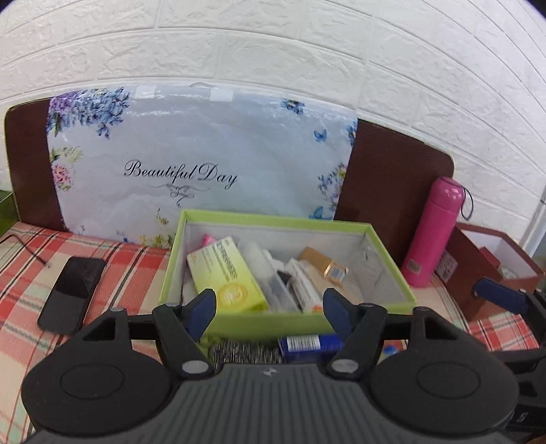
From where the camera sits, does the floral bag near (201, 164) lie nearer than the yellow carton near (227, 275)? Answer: no
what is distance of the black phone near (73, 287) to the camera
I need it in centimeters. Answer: 27.4 cm
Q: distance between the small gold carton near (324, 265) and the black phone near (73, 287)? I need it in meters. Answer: 0.354 m
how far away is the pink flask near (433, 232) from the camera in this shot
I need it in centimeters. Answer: 35.8 cm
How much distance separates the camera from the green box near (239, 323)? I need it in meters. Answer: 0.220 m
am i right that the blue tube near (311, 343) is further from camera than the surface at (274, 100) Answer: no
